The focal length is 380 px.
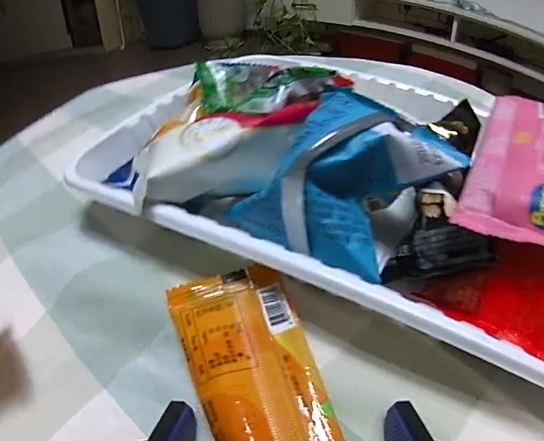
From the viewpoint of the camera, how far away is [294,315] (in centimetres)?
12.3

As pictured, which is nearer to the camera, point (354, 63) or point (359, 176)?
point (359, 176)

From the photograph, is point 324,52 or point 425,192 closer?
point 425,192

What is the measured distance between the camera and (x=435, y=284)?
0.445ft

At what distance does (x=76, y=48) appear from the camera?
2.663m

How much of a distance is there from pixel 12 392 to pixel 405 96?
283mm

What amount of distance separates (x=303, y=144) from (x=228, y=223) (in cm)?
4.7

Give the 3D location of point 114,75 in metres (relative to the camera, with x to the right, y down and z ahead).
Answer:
(-0.877, -0.870, 1.927)

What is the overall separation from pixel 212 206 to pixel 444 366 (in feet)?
0.376

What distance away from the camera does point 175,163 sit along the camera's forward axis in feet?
0.496

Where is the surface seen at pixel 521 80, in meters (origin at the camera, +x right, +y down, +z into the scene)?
(1.146, -0.750, 1.441)

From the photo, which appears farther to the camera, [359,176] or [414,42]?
[414,42]

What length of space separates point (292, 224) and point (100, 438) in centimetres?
10.3

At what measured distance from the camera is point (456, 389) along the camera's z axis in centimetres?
11.0

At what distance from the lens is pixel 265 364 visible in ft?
0.358

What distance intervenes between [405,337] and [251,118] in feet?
0.372

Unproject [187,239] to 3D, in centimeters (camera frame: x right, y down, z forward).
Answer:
(-3.9, 0.8, 17.5)

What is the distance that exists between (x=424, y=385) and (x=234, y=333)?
68 mm

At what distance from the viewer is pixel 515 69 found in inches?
53.54

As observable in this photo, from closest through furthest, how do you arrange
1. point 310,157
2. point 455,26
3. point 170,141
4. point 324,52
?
point 310,157, point 170,141, point 455,26, point 324,52

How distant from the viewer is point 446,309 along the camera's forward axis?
128 millimetres

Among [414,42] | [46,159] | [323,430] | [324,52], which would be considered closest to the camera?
[323,430]

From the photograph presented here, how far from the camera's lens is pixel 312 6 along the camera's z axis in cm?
162.4
